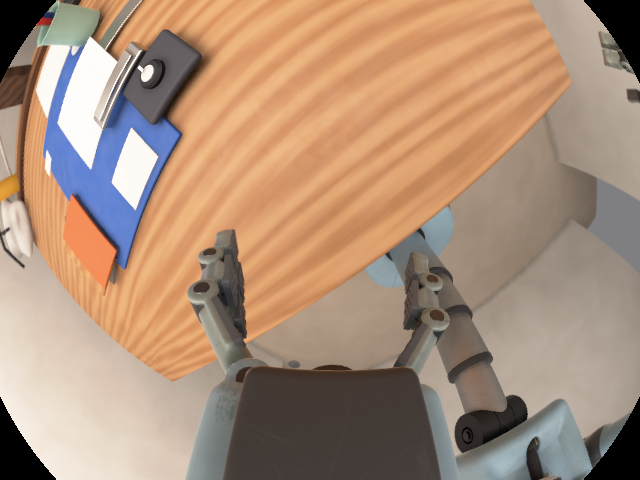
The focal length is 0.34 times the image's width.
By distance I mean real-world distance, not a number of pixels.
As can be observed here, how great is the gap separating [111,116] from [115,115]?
0.41 inches

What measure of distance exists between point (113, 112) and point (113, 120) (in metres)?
0.021

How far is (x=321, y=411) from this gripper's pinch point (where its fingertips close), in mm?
121

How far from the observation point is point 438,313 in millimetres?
88

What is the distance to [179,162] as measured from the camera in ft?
0.918

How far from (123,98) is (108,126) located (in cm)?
5.9

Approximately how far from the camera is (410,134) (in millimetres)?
259

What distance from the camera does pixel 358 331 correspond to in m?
1.578

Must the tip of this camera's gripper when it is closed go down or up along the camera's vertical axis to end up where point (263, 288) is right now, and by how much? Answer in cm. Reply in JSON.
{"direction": "down", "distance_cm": 7.9}

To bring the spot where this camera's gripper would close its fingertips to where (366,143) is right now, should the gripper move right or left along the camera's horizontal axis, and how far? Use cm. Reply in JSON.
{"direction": "right", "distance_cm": 6.1}

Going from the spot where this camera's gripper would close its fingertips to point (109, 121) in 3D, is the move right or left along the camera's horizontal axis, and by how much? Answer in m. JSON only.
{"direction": "left", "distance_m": 0.373}

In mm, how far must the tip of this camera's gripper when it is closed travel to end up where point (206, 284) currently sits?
81

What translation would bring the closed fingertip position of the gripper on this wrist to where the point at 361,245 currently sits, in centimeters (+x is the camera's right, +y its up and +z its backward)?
(6.5, 0.5, -20.2)

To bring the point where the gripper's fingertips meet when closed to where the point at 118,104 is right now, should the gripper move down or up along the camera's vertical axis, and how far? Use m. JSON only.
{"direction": "up", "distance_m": 0.246}

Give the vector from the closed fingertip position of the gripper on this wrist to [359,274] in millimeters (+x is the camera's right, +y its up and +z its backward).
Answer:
(241, -199, -1154)

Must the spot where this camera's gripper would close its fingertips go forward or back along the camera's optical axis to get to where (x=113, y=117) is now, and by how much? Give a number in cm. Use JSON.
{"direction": "forward", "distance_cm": 6.1}

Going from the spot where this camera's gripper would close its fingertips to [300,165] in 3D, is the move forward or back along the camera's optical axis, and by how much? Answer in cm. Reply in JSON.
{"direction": "forward", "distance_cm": 14.2}

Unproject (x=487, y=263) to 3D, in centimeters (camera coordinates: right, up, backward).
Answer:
(125.0, -17.5, -125.7)

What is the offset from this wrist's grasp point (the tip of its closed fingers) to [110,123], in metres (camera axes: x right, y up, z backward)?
(-0.377, 0.222, -0.064)

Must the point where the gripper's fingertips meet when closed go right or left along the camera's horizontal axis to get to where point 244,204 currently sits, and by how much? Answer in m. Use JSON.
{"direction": "left", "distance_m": 0.120}
